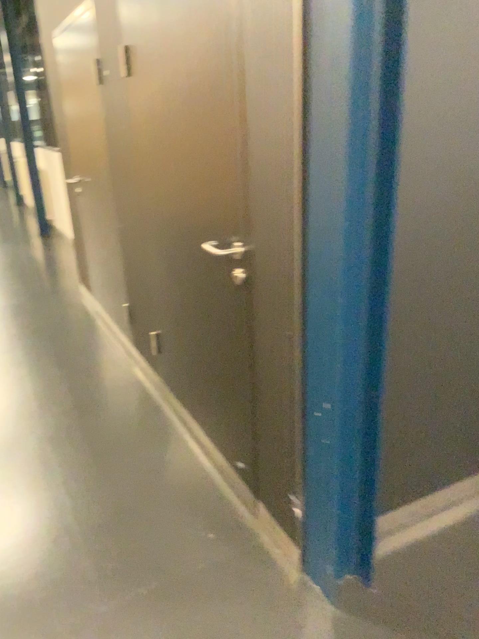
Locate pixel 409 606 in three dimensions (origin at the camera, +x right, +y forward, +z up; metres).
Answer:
(0.51, 1.61, -0.88)

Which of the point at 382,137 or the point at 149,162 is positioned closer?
the point at 382,137

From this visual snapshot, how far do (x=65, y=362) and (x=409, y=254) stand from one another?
2447mm

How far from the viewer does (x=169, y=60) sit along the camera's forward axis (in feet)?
6.27

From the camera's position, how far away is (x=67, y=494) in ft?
7.05

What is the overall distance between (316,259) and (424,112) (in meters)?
0.50

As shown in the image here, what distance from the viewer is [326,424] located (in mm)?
1452

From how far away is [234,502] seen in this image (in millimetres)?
2072

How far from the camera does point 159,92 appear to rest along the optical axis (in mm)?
2059

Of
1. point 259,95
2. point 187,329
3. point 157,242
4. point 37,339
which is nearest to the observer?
point 259,95

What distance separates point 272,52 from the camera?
1.31 meters

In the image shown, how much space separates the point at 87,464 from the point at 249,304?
1164mm

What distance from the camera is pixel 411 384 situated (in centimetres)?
172

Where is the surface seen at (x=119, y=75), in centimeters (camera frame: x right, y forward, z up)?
(-56, 251, 112)

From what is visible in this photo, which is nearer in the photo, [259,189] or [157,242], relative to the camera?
[259,189]

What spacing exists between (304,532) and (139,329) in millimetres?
1717

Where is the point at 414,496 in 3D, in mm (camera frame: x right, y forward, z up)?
(631, 1918, -662)

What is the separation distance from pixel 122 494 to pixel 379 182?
5.12 feet

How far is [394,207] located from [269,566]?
4.00ft

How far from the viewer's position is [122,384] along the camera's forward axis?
3037 mm

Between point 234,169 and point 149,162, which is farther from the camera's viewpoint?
point 149,162

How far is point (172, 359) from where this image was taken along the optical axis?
2586 millimetres

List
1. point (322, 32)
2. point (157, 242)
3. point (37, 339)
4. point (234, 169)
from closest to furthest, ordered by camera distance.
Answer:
point (322, 32), point (234, 169), point (157, 242), point (37, 339)
